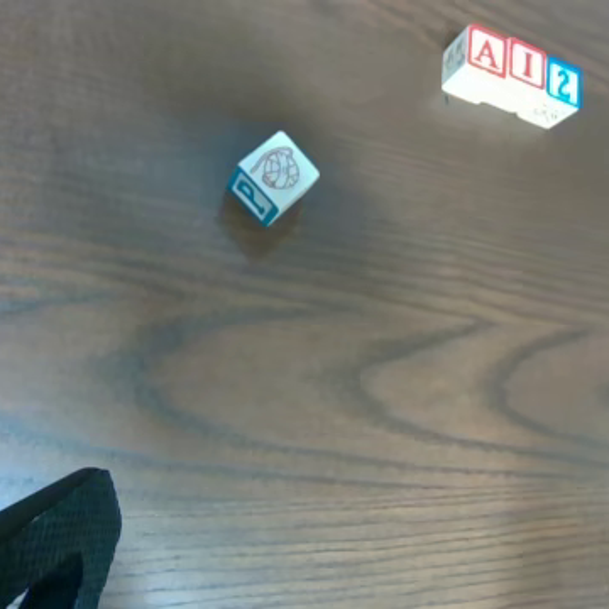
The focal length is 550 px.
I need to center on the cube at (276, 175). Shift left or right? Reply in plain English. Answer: To center on the cube at (276, 175), the arm must translate left.
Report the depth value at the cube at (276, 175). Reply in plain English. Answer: The estimated depth of the cube at (276, 175) from the camera is 10.5 inches.
